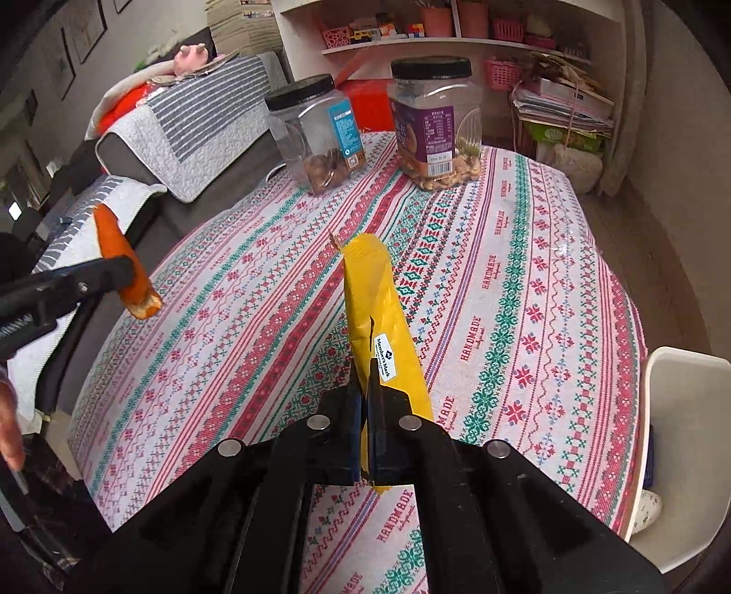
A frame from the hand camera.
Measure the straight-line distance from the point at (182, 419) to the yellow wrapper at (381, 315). 8.9 in.
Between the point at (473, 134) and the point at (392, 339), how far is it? 11.7 in.
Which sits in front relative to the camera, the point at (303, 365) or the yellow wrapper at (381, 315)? The yellow wrapper at (381, 315).
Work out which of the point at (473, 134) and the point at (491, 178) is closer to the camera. The point at (473, 134).
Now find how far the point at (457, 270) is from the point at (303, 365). 6.4 in.
